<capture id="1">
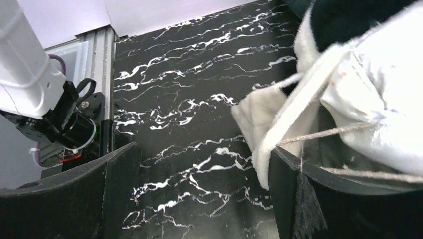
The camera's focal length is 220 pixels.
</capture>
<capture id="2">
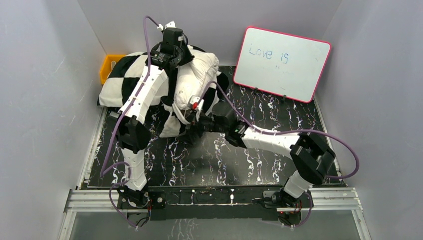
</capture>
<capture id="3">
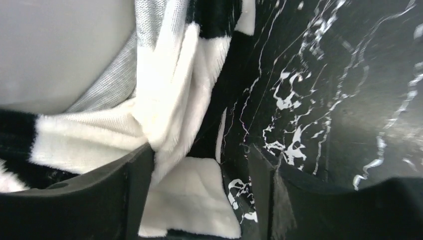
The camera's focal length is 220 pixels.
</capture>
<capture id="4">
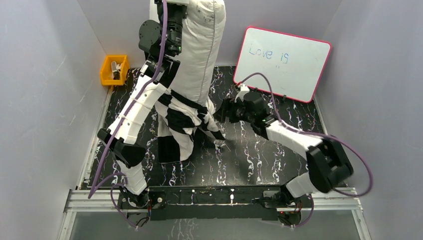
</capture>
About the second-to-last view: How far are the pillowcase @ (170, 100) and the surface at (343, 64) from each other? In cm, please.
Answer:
16.9
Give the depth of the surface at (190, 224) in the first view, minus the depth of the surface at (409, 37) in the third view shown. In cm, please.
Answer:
12.8
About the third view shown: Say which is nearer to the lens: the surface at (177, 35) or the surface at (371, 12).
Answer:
surface at (177, 35)
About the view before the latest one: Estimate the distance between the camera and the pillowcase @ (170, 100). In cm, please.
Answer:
12.3
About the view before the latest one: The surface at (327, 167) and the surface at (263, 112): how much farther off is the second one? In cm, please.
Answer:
3.9
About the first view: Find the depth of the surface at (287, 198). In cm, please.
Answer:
10.5
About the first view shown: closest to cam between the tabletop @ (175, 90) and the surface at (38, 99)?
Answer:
surface at (38, 99)
